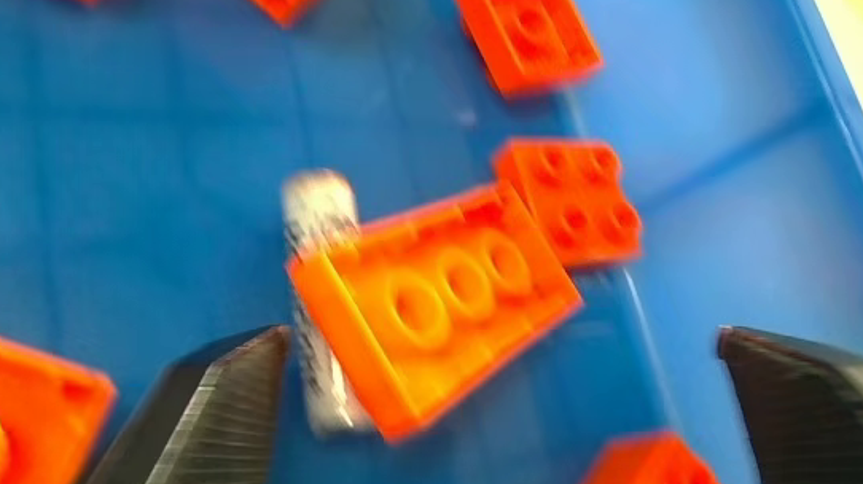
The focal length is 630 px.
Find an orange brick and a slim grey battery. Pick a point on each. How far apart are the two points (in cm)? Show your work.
Orange brick: pixel (449, 287), depth ~ 11.5 cm
Slim grey battery: pixel (319, 201), depth ~ 11.7 cm
Difference in the image plane ~ 2.9 cm
Depth difference = 11.7 - 11.5 = 0.2 cm
Distance = sqrt(difference in the image plane**2 + depth difference**2) = sqrt(2.9**2 + 0.2**2) = 2.9 cm
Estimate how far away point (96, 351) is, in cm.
10.2
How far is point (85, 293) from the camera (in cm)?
10.5
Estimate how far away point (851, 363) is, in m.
0.07
